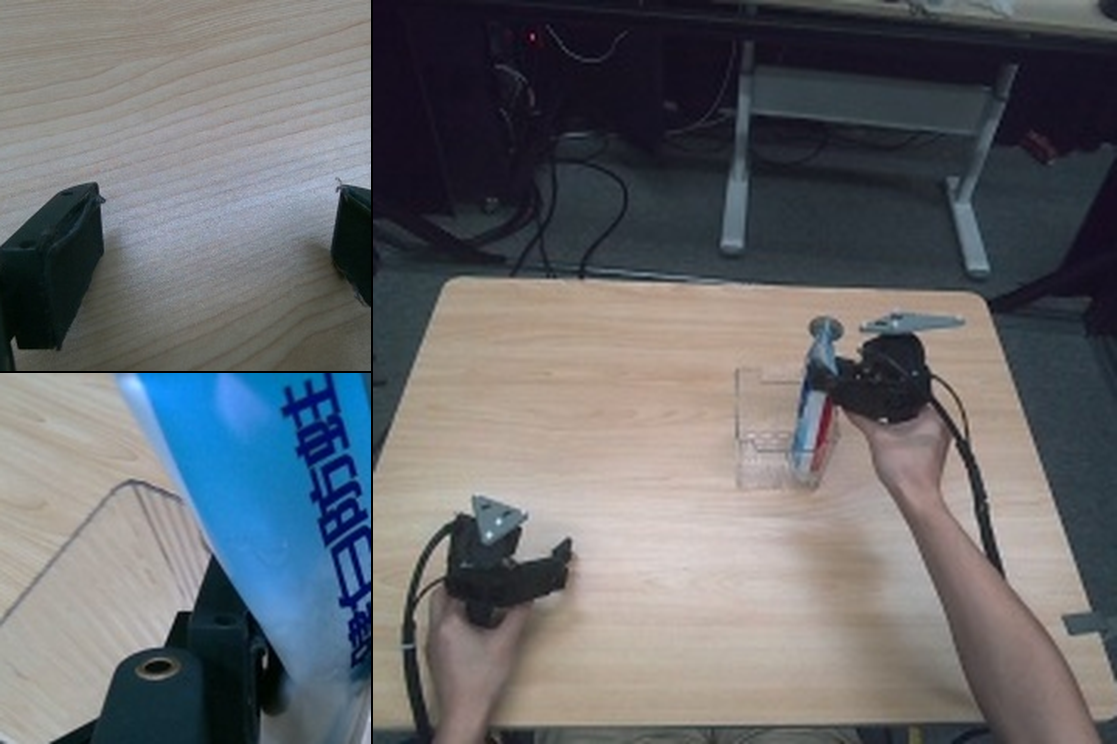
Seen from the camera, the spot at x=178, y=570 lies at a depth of 19.2 cm.
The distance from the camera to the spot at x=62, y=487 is 37.1 cm.
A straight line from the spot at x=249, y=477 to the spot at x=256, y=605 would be 1.9 cm long.
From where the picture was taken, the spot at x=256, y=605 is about 7.5 cm away.
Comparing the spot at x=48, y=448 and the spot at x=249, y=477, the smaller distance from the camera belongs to the spot at x=249, y=477.
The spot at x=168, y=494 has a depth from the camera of 16.5 cm.
